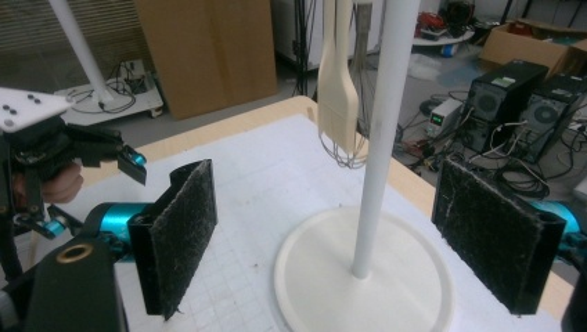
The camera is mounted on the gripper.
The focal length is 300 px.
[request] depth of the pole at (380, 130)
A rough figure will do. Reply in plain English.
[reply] About 22 cm from the camera.
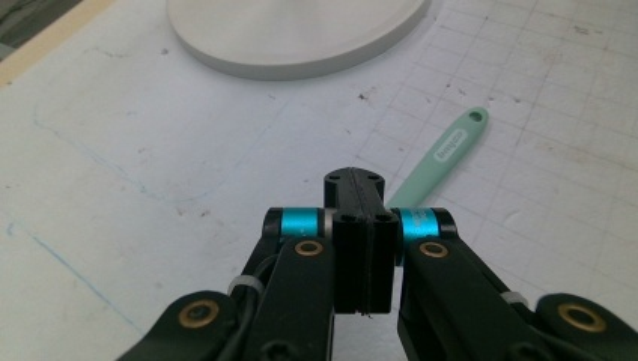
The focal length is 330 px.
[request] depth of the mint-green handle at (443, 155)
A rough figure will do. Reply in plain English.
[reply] About 16 cm from the camera.
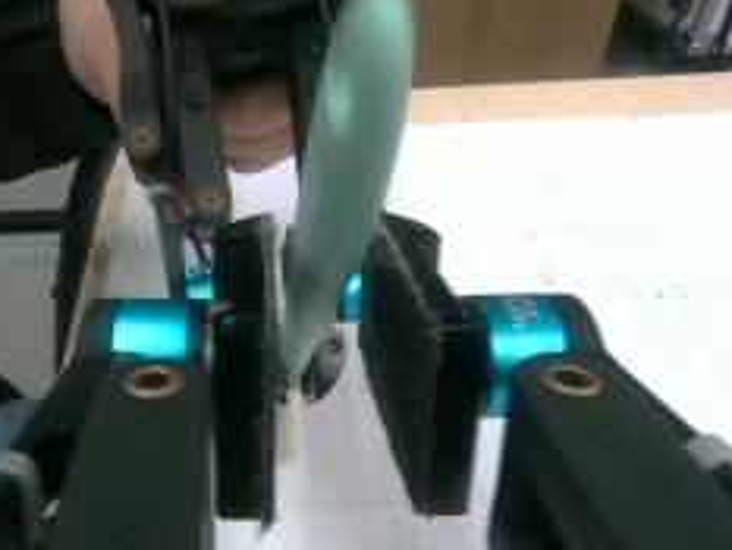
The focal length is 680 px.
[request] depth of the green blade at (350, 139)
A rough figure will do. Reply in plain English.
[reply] About 8 cm from the camera.
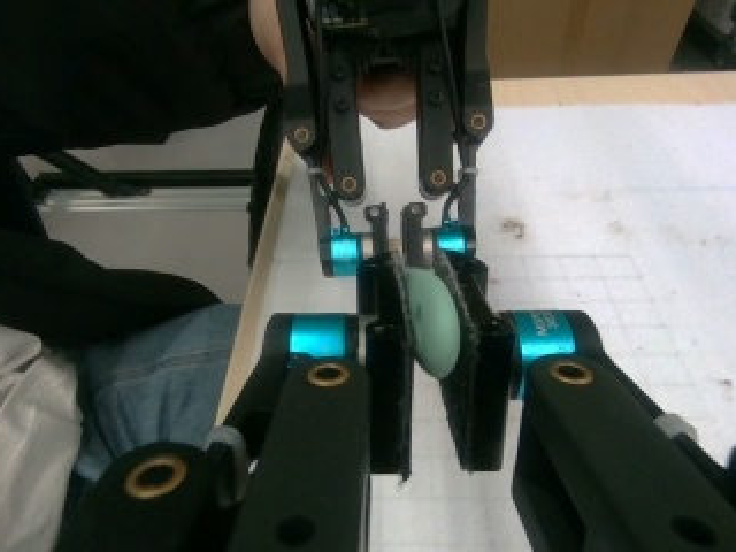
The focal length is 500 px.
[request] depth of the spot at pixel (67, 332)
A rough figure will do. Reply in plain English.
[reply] About 34 cm from the camera.
